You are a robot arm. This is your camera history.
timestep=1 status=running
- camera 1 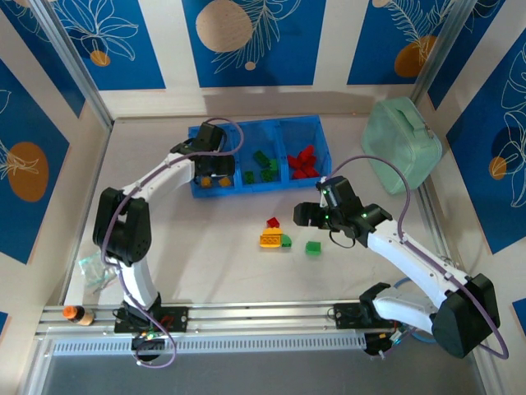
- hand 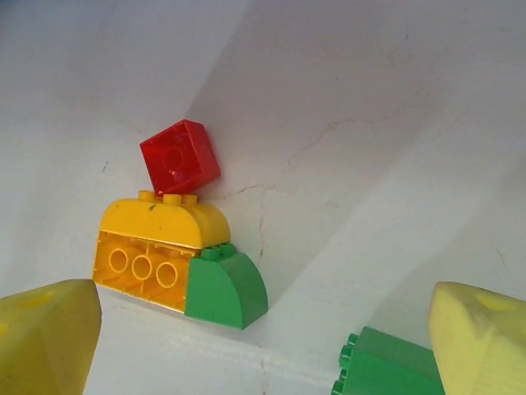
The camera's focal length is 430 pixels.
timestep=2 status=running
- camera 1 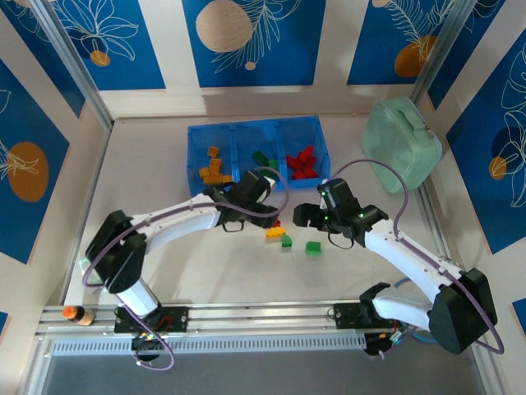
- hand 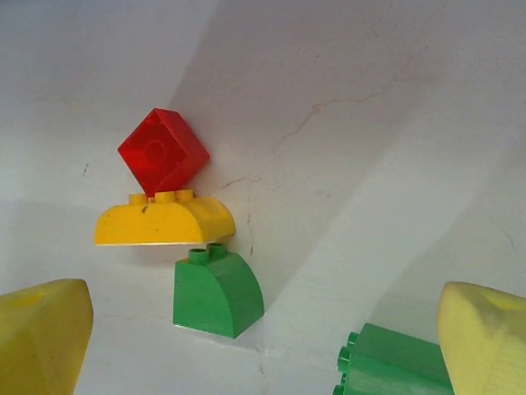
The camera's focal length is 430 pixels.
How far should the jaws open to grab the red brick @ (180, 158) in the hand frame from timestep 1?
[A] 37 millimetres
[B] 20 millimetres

[A] 37 millimetres

